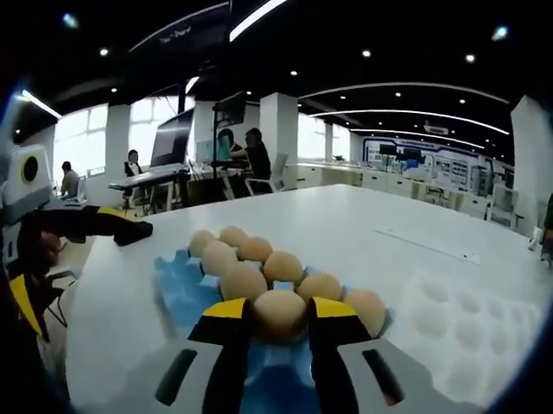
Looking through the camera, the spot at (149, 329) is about 11.9cm away.
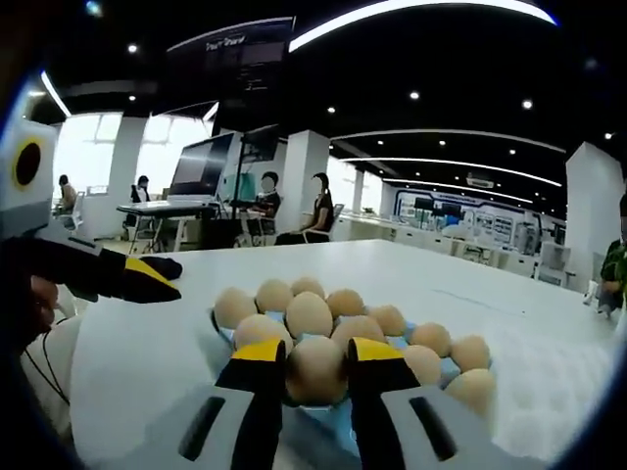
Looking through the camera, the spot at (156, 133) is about 281.5cm away.
